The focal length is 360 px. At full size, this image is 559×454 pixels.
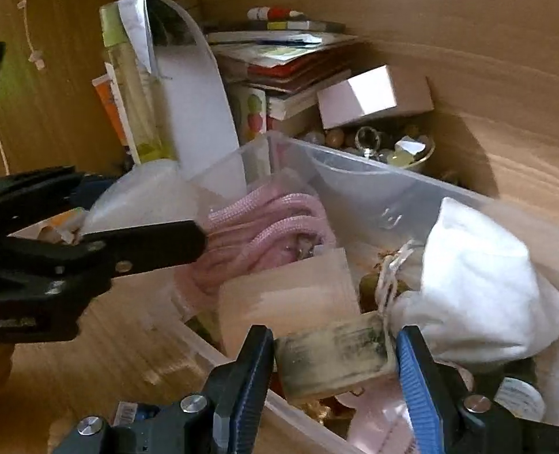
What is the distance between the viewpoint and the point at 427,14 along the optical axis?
0.782 feet

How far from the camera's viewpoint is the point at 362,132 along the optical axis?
10.54 inches

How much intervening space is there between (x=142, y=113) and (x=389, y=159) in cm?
25.6

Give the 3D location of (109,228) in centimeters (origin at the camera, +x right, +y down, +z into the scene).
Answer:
(-8.1, 0.0, 15.5)

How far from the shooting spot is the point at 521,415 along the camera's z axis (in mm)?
106

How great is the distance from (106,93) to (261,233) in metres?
0.309

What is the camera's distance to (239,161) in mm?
256

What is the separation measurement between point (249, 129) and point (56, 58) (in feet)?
0.893

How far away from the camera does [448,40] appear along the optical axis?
0.786ft

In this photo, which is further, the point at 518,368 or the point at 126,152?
the point at 126,152

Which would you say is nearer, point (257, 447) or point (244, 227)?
point (257, 447)

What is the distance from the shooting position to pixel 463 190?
0.186m

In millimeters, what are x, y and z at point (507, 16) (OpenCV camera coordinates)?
(163, -165, 192)

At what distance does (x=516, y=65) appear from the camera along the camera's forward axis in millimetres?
210

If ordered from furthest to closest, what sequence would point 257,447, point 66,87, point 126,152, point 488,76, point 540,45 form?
point 126,152
point 66,87
point 488,76
point 540,45
point 257,447

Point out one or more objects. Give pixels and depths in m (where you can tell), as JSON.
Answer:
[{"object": "pink cord", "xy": [269, 229]}, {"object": "worn rectangular block", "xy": [332, 355], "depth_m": 0.111}, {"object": "white pouch", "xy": [481, 292], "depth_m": 0.146}, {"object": "beige block", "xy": [293, 297], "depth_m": 0.159}]

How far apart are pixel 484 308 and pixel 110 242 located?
0.534ft

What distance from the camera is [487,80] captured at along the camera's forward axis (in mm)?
235
